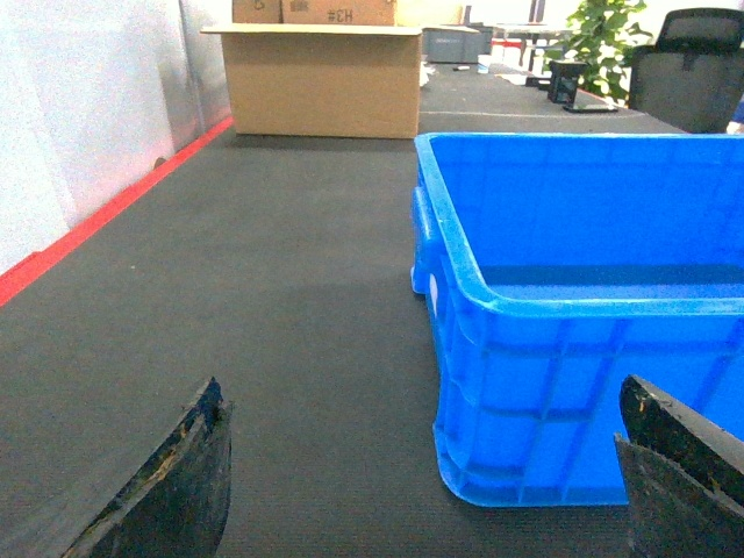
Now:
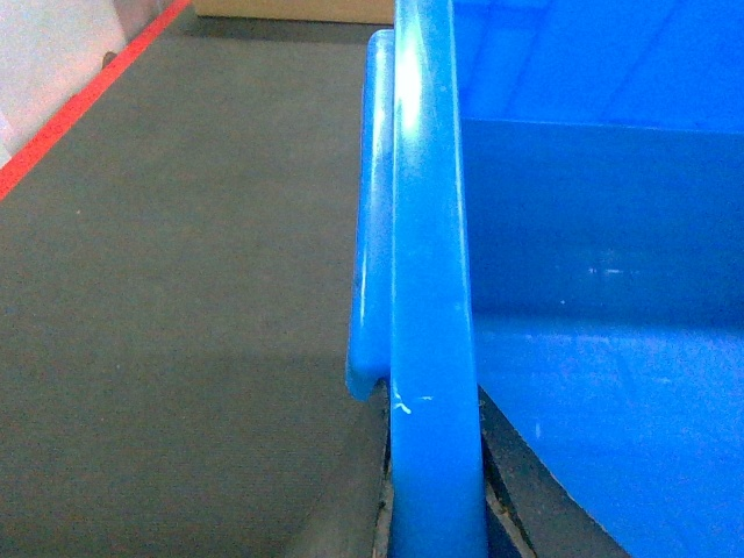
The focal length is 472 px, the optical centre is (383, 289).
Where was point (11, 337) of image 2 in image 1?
[62, 370]
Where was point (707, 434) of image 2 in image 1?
out of view
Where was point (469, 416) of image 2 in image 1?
moved
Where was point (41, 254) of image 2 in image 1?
[92, 305]
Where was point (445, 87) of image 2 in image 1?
moved
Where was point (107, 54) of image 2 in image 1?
[158, 159]
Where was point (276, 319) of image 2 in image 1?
[322, 353]
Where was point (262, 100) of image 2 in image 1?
[297, 188]
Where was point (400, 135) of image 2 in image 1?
moved
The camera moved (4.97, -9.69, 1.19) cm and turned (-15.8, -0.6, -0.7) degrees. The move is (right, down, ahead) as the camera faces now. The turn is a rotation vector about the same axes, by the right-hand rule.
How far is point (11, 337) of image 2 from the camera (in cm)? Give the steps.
In image 1: (62, 370)
Lens distortion: small
Without the rotation = (62, 370) rotated by (15.8, 0.6, 0.7) degrees = (71, 235)
Shift in y = 235 - 337 = -102 px
Pixels from centre = 235 - 289 = -54 px
Depth = (focal length * move down - pixels from centre * move ahead) / shift = (472 * (-9.69) - (-54) * 1.19) / (-102) = (-4573.68 - (-64.26)) / (-102) = -4509.42 / (-102) = 44.2 cm
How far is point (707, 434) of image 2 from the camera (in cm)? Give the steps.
In image 1: out of view, so can't triangulate
Depth: about 23.7 cm
